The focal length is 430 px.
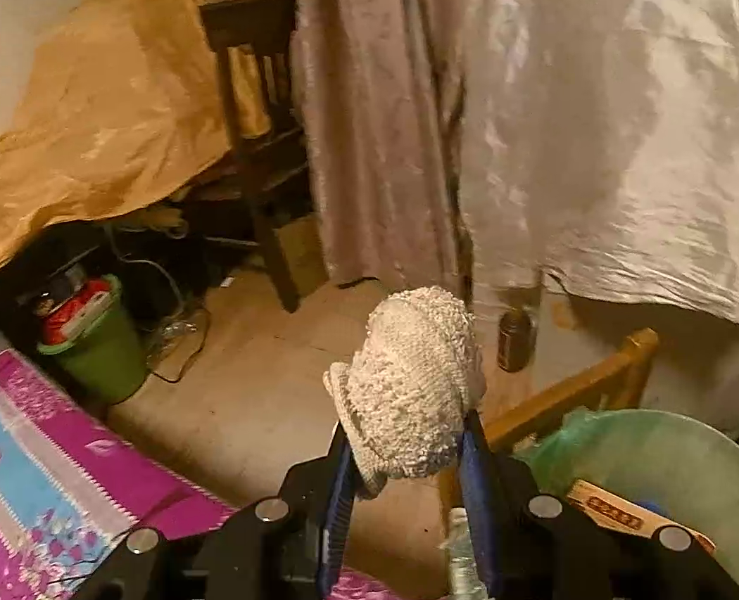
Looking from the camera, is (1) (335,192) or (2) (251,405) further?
(1) (335,192)

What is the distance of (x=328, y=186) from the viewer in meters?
1.255

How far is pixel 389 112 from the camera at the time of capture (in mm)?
1043

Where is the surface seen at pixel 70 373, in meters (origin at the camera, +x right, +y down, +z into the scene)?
(-0.929, 0.205, 1.085)

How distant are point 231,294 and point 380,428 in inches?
62.45

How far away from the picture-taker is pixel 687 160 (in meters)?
0.334

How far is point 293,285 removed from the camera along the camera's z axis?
1432 mm

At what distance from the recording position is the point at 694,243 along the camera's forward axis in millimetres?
347

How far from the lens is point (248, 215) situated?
1341mm

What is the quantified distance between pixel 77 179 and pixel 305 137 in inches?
28.65

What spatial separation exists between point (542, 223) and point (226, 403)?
95.2 cm

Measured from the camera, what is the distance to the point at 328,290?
1.504m

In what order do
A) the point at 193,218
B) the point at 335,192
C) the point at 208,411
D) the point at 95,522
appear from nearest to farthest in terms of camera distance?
the point at 95,522 < the point at 208,411 < the point at 335,192 < the point at 193,218

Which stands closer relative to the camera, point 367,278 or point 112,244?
point 112,244

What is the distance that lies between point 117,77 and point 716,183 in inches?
61.62

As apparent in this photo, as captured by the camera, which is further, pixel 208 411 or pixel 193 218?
pixel 193 218

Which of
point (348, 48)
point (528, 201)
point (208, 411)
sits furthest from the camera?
point (208, 411)

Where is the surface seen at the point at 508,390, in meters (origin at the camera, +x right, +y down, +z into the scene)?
(0.348, 0.225, 1.031)

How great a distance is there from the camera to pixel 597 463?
35.1cm

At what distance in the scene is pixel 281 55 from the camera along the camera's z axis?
1.082 metres

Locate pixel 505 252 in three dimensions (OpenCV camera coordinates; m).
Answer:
(0.291, -0.104, 0.897)

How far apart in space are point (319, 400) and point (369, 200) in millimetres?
594

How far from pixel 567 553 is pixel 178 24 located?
1.694 metres
